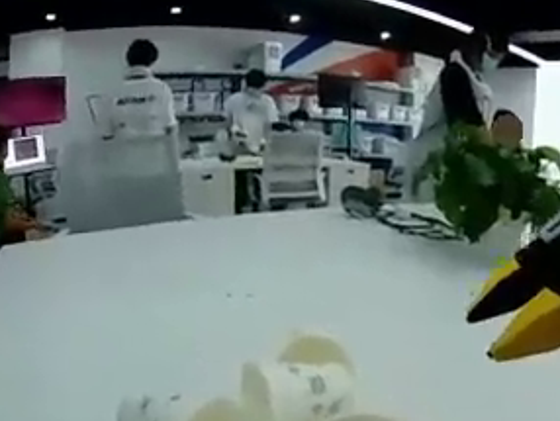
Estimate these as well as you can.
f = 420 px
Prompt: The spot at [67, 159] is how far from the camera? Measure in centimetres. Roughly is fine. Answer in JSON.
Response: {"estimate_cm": 155}

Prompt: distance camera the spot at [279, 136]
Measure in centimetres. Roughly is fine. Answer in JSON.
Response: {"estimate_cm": 324}

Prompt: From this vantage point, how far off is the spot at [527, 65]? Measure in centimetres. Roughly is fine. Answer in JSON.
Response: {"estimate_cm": 541}

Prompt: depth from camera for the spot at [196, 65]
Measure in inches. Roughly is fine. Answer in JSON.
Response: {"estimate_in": 202}

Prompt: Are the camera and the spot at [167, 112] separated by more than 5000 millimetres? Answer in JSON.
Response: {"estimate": false}

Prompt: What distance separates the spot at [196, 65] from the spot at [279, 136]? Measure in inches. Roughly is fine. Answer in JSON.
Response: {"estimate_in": 100}

